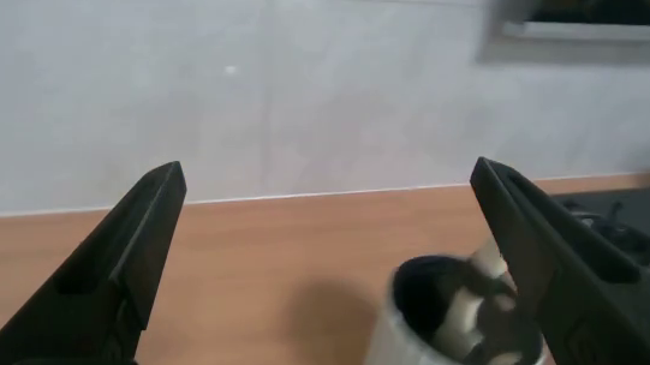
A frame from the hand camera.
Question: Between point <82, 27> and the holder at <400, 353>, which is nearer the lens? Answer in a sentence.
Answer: From the camera's viewpoint, the closer of the holder at <400, 353> and point <82, 27> is the holder at <400, 353>.

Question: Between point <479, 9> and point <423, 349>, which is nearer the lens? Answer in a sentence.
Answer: From the camera's viewpoint, the closer of point <423, 349> and point <479, 9> is point <423, 349>.

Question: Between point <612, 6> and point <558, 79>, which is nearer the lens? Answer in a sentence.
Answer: From the camera's viewpoint, the closer of point <558, 79> and point <612, 6> is point <612, 6>.

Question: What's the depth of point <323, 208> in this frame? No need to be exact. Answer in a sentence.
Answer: The depth of point <323, 208> is 855 mm.

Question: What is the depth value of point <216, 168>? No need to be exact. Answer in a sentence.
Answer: The camera is separated from point <216, 168> by 798 mm.

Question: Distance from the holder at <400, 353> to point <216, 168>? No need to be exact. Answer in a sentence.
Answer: The real-world distance between point <216, 168> and the holder at <400, 353> is approximately 559 mm.

